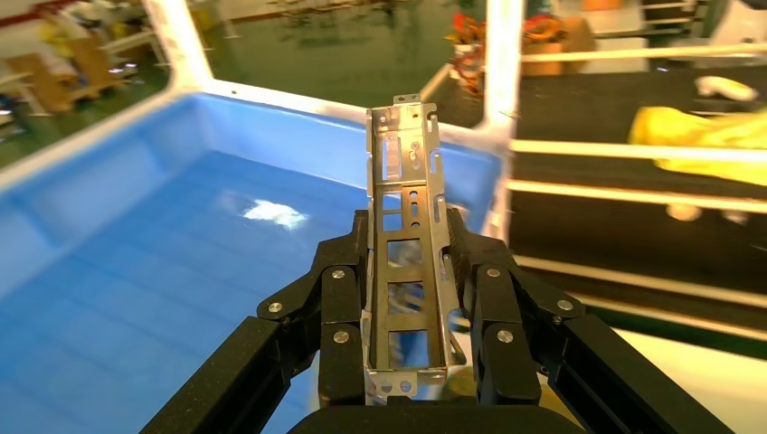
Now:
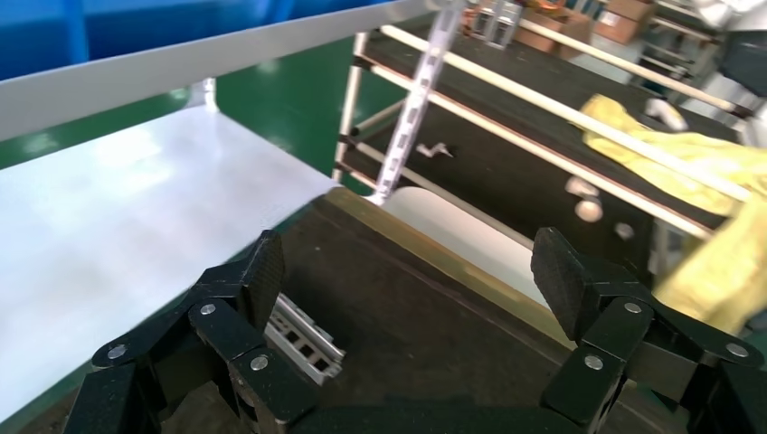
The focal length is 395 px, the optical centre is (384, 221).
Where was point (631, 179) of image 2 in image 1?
[730, 187]
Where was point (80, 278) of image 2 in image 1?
out of view
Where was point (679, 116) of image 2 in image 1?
[740, 84]
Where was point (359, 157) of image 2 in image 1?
hidden
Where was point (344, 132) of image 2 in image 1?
hidden
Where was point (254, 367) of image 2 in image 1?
on the gripper
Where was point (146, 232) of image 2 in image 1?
out of view
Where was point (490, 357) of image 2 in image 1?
out of view
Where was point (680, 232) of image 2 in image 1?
out of view
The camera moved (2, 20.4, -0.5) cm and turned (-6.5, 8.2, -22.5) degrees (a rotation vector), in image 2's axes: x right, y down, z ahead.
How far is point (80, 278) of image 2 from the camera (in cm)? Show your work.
Same point in image 1: out of view, so can't triangulate
Estimated depth: about 49.7 cm
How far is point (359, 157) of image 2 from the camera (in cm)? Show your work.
Same point in image 1: hidden, so can't triangulate
Estimated depth: about 143.9 cm
